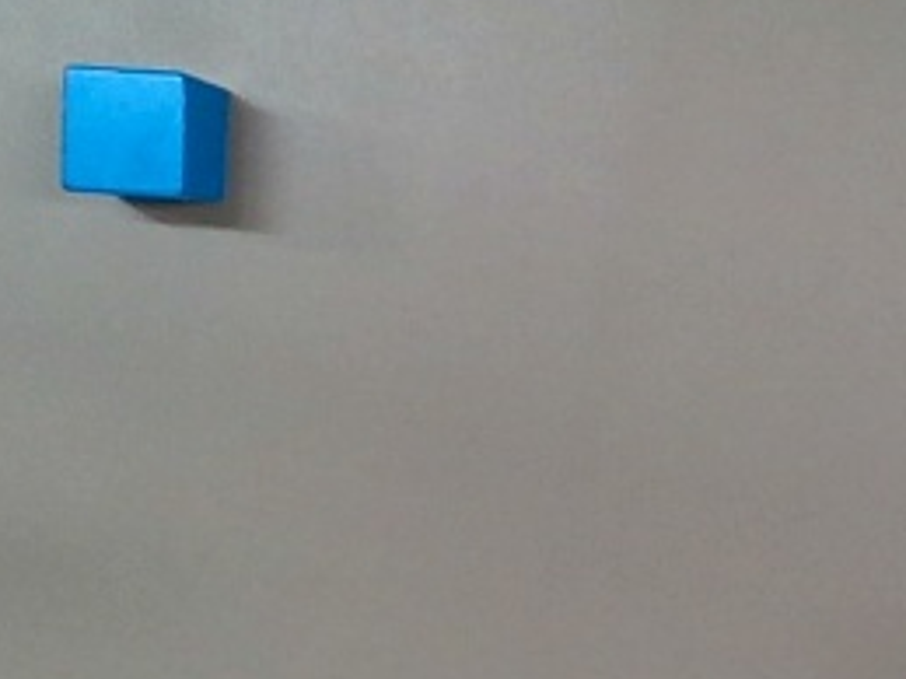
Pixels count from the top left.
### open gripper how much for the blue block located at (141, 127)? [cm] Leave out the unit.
6.1

